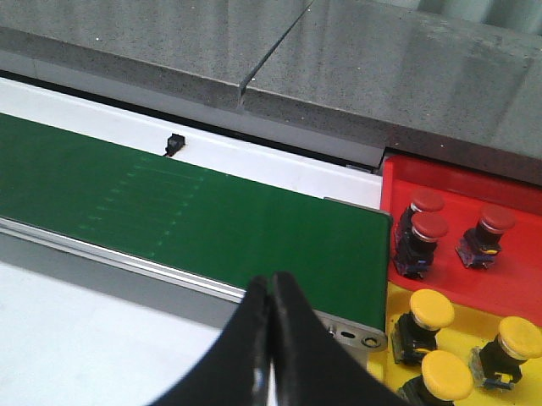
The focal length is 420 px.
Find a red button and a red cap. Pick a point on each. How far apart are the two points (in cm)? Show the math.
Red button: at (429, 224), depth ~ 44.2 cm
Red cap: at (428, 200), depth ~ 47.4 cm
Offset across the image ~ 2.7 cm
Depth offset = 47.4 - 44.2 = 3.2 cm
Total distance = sqrt(offset across the image**2 + depth offset**2) = sqrt(2.7**2 + 3.2**2) = 4.2 cm
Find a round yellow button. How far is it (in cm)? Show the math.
Location: (446, 376)
Edge pixels: (423, 375), (471, 375)
Span in pixels = 471 - 423 = 48 px
Physical span ~ 3.6 cm
Distance from the camera = focal length * physical span / span in pixels = 420 * 3.6 / 48 = 31.5 cm
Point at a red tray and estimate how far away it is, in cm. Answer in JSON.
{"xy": [506, 289], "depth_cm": 48.4}
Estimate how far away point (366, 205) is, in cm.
57.7
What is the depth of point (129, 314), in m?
0.41
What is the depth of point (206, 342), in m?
0.40
